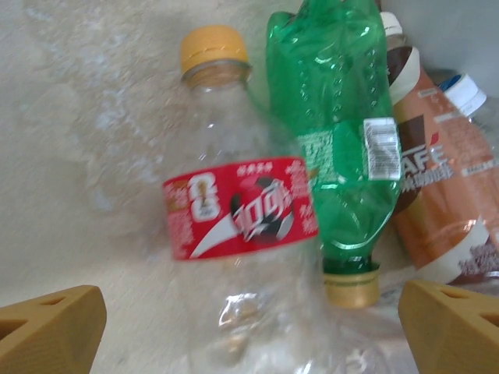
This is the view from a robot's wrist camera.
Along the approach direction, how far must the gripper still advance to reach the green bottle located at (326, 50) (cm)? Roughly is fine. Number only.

9

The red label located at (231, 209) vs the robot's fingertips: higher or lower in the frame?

higher

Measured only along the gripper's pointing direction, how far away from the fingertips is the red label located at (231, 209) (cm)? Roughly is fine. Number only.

2

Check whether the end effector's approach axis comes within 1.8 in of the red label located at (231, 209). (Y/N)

Y

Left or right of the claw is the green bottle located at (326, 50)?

right

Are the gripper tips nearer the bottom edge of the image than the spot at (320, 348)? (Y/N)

N

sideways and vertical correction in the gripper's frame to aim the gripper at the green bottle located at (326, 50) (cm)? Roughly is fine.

right: 4, up: 7

